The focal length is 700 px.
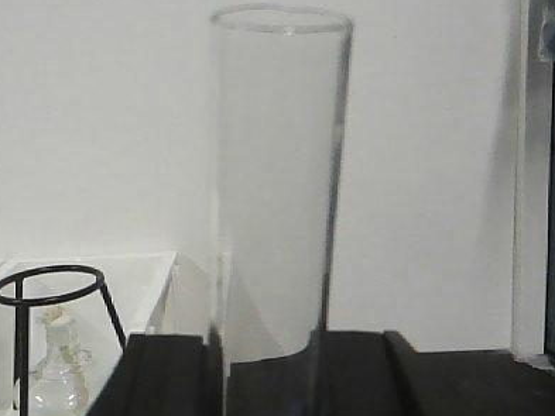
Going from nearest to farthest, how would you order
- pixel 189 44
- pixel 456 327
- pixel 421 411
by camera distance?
pixel 421 411 → pixel 189 44 → pixel 456 327

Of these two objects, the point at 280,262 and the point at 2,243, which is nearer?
the point at 280,262

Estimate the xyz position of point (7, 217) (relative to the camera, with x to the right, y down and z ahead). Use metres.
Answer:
(-0.249, 0.009, 0.641)

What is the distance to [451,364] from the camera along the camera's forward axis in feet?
2.14

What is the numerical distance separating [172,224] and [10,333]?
169 millimetres

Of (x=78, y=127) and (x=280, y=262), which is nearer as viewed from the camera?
(x=280, y=262)

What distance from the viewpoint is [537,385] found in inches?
24.00

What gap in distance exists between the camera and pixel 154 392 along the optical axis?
3.74 inches

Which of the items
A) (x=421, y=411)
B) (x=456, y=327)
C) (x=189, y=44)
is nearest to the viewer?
(x=421, y=411)

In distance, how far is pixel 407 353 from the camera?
106 millimetres

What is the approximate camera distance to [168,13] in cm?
60.3

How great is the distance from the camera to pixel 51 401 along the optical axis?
52.0 centimetres

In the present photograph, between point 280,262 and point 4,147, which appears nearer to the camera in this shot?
point 280,262

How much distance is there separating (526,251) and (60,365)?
0.42 metres

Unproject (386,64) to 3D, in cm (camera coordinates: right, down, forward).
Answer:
(9.6, -12.8, 61.9)

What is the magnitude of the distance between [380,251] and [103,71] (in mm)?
302

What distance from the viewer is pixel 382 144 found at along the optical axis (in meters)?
0.64

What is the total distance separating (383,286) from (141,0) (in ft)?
1.12

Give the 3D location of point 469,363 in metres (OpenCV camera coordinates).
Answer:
(0.177, 0.144, 0.653)

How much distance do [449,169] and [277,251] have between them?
566 millimetres

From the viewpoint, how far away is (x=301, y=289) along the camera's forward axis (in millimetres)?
100

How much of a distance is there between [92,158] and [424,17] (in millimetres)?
321

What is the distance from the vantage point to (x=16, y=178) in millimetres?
632
